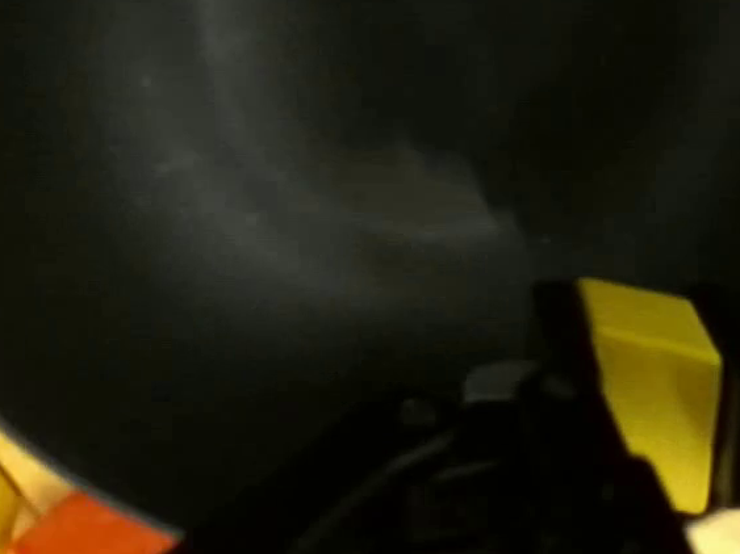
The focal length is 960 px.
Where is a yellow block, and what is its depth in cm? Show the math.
Position in the image: (656, 355)
Edge pixels: (642, 290), (693, 512)
Size in the image = √((693 − 642)² + (512 − 290)²) = 228 px
True size ≈ 3.6 cm
Depth = focal length × true size ÷ size in the image = 960 × 3.6 ÷ 228 = 15.2 cm
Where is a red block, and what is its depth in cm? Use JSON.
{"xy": [83, 549], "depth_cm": 21.9}
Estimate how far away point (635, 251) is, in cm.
19.9
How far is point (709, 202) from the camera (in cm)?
19.2
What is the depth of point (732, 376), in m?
0.139
